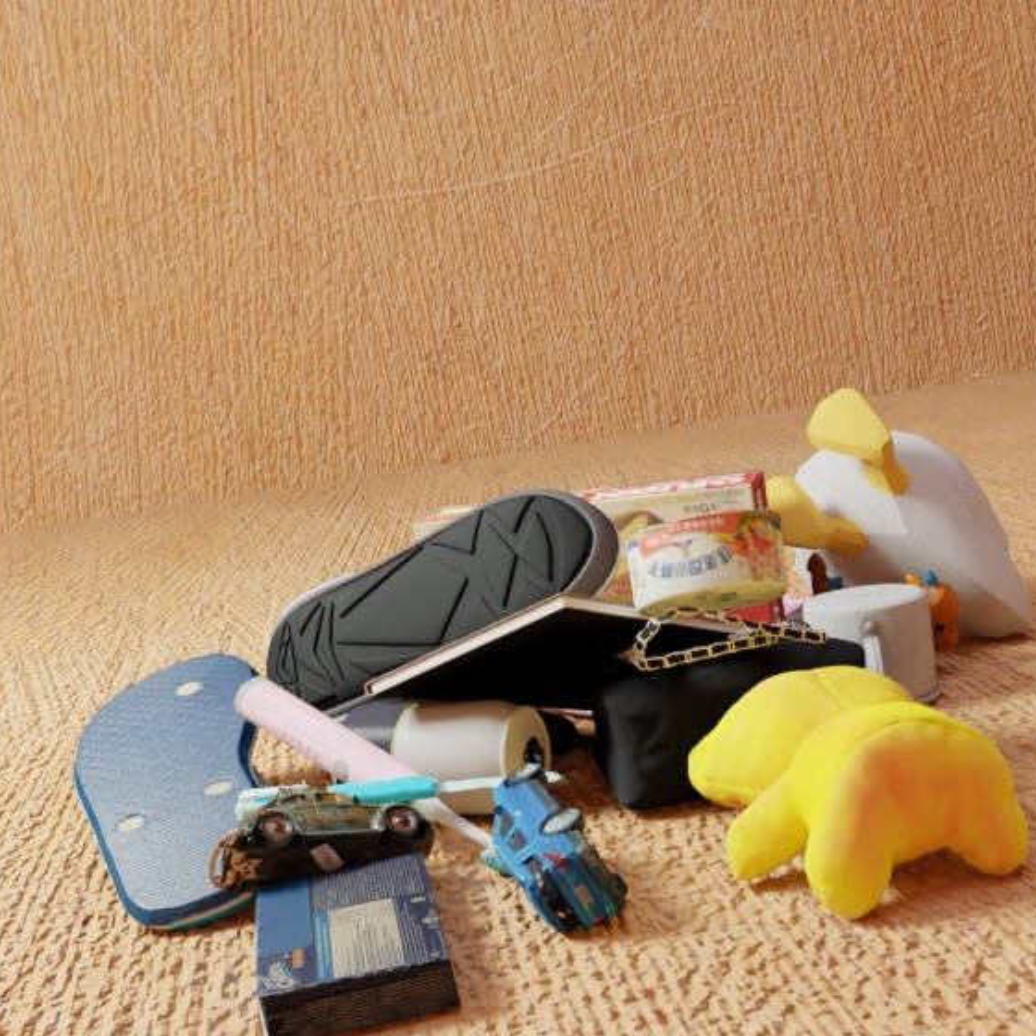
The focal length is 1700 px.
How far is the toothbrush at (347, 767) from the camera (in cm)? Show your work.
Edge pixels: (238, 689), (490, 846)
True size parallel to the image plane ≈ 16.1 cm
Size in pixels = √((490 − 238)² + (846 − 689)²) = 297 px
Distance from the camera = focal length × true size / size in pixels = 1700 × 16.1 / 297 = 92.2 cm
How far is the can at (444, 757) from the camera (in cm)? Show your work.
Edge pixels: (337, 720), (545, 722)
True size parallel to the image plane ≈ 11.8 cm
Size in pixels = √((545 − 337)² + (722 − 720)²) = 208 px
Distance from the camera = focal length × true size / size in pixels = 1700 × 11.8 / 208 = 96.4 cm
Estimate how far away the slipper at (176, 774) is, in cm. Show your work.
Edge pixels: (176, 663), (176, 930)
True size parallel to the image plane ≈ 15.2 cm
Size in pixels = 930 − 663 = 267 px
Distance from the camera = focal length × true size / size in pixels = 1700 × 15.2 / 267 = 96.8 cm
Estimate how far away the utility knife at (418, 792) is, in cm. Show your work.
Edge pixels: (234, 804), (562, 778)
True size parallel to the image plane ≈ 17.0 cm
Size in pixels = √((562 − 234)² + (804 − 778)²) = 329 px
Distance from the camera = focal length × true size / size in pixels = 1700 × 17.0 / 329 = 87.8 cm
